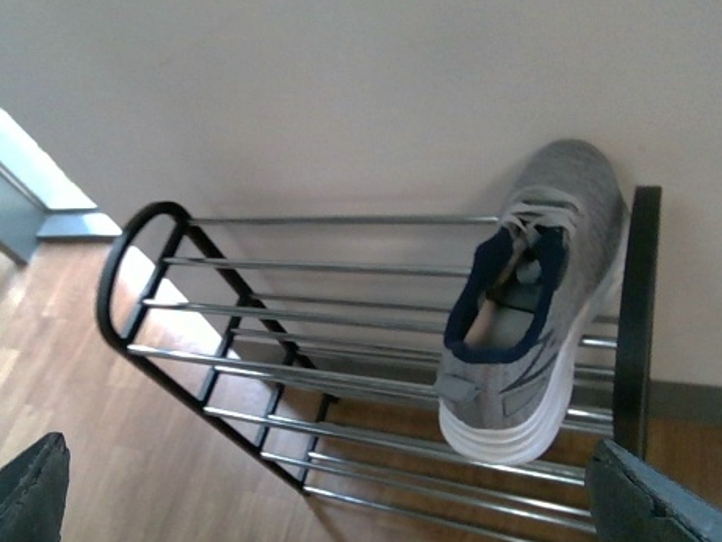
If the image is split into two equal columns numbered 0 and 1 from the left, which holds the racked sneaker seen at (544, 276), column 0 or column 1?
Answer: column 1
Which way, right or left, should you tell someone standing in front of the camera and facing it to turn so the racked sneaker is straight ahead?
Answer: left
